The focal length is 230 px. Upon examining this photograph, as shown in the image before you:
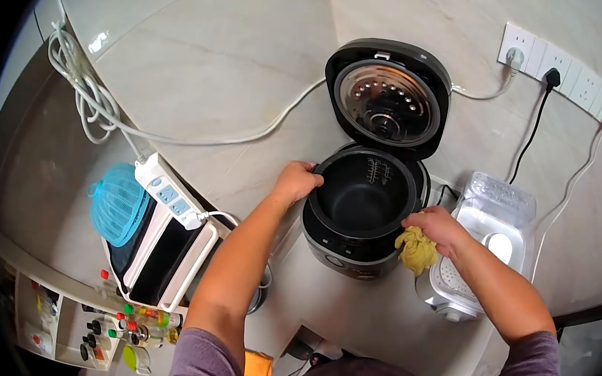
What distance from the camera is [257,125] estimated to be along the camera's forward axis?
0.430 m

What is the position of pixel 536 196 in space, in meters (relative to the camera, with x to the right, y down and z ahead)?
(0.614, 0.014, 0.371)

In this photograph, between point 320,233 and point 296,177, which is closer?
point 296,177

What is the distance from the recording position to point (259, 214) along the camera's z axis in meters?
0.393

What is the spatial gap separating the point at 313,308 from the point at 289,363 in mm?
846

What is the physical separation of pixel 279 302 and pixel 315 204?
1.166 ft

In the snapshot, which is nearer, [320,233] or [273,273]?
[320,233]

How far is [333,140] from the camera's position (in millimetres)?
673

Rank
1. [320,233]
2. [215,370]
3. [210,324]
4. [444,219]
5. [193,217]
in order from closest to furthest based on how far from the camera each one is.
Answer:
[215,370] → [210,324] → [444,219] → [193,217] → [320,233]

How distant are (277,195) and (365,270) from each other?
27.1 cm

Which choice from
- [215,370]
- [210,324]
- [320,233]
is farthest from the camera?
[320,233]

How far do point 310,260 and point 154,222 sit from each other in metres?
0.457

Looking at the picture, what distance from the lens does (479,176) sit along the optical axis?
446 millimetres

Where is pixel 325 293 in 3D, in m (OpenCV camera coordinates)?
(0.065, 0.305, 0.622)

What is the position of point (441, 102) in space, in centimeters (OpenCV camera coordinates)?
(24.7, -16.0, 34.0)

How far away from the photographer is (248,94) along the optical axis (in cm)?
37.7

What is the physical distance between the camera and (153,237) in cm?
43.9

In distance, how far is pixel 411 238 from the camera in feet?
1.277

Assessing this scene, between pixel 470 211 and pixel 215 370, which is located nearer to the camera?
pixel 215 370

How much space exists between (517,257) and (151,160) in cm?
80.6

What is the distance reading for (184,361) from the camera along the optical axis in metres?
0.190

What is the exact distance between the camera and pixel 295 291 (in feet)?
2.120

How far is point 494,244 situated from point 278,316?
23.98 inches
